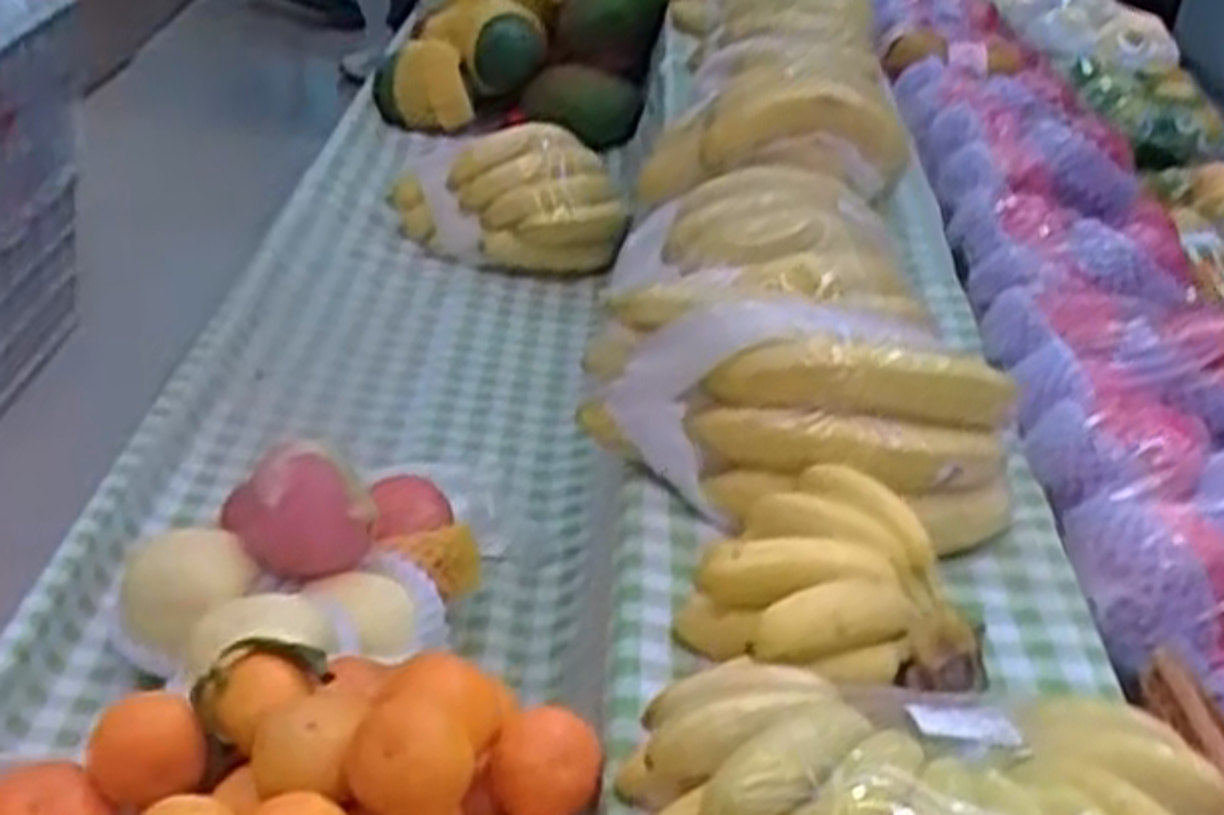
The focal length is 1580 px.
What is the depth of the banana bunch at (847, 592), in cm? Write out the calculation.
Edges: (671, 627), (972, 627)
Real span ≈ 13.0 cm
Apparent span = 972 - 671 = 301 px
Distance = focal length * real span / apparent span = 1580 * 13.0 / 301 = 68.2 cm
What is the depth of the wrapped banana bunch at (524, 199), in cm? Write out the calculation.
Edges: (395, 181), (629, 210)
Real span ≈ 16.4 cm
Apparent span = sqrt((629 - 395)^2 + (210 - 181)^2) = 236 px
Distance = focal length * real span / apparent span = 1580 * 16.4 / 236 = 109.8 cm
